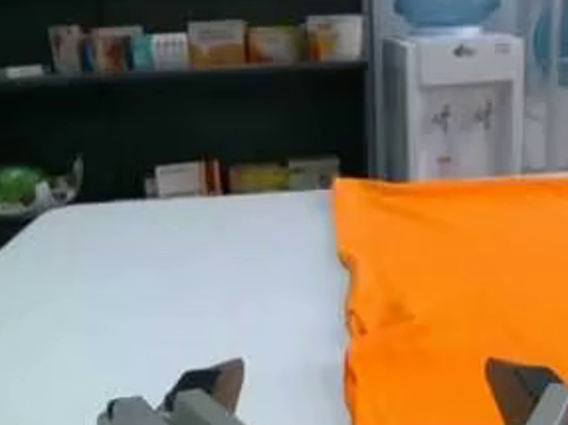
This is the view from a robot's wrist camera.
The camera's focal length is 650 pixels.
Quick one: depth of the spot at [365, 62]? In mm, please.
1600
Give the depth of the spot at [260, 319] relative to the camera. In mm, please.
409
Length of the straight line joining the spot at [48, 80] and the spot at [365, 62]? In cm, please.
78.5
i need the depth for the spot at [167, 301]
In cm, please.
44.9
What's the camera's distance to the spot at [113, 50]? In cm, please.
181.4
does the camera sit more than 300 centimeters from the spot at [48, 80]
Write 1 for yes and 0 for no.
0
